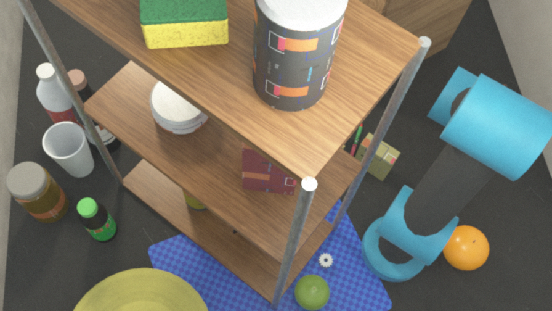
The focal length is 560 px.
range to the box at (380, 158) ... 41.0 inches
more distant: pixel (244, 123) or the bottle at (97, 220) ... the bottle at (97, 220)
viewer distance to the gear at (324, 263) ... 39.8 inches
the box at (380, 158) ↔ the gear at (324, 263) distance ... 8.7 inches
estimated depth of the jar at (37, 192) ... 36.1 inches
